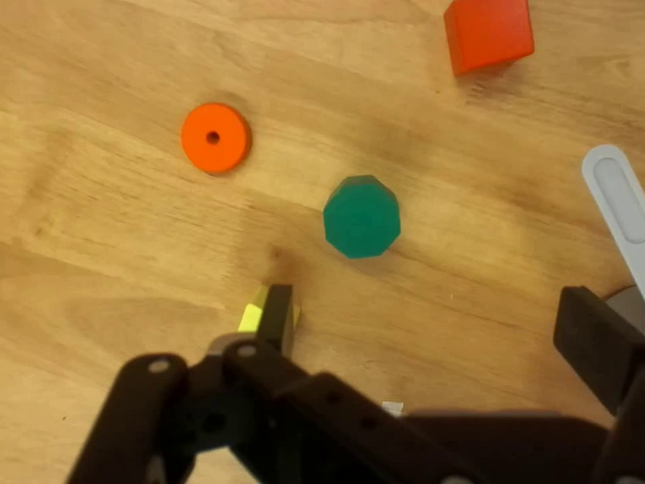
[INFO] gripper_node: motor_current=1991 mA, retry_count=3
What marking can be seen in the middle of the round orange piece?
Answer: It has a small, dark round hole in its centre.
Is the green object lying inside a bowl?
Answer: No, it isn't.
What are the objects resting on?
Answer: A light wooden surface
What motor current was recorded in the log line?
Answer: The recorded motor current was 1991 mA.
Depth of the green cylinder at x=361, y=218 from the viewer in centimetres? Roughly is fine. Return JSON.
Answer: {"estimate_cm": 24}
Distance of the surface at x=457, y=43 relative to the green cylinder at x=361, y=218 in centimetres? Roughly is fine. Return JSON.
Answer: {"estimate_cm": 10}
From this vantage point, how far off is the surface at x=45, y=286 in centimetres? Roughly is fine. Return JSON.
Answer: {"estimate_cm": 30}
